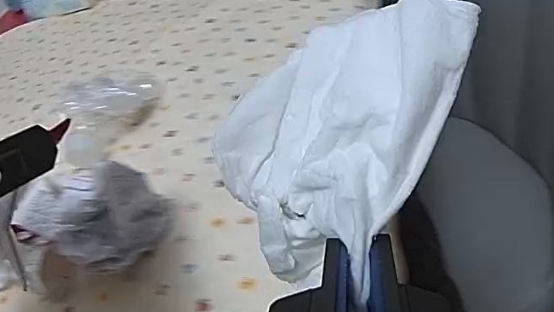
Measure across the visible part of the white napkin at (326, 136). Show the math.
Real size: about 7.7 cm
Edge pixels: (273, 270), (378, 9)
Size in pixels = sqrt((378 - 273)^2 + (270 - 9)^2) = 281 px
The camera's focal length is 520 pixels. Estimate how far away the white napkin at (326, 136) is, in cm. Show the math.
Distance from the camera = focal length * real size / size in pixels = 520 * 7.7 / 281 = 14.2 cm
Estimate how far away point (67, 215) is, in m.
0.25
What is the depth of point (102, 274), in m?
0.28
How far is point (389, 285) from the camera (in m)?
0.10
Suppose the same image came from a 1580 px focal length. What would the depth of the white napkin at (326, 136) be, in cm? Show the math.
Distance from the camera = focal length * real size / size in pixels = 1580 * 7.7 / 281 = 43.3 cm
